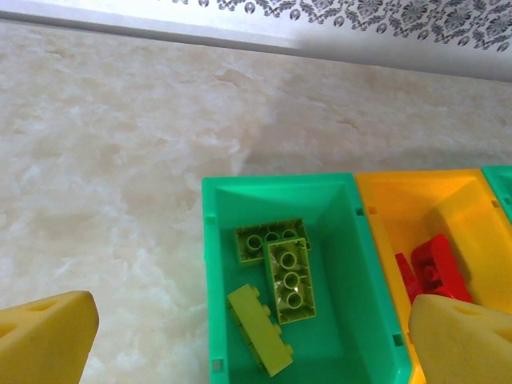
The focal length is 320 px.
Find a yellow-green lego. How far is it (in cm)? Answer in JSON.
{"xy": [273, 354], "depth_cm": 22.3}
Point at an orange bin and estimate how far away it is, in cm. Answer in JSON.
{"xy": [411, 207], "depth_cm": 30.5}
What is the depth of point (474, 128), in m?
0.412
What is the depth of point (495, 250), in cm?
25.7
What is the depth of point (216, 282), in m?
0.199
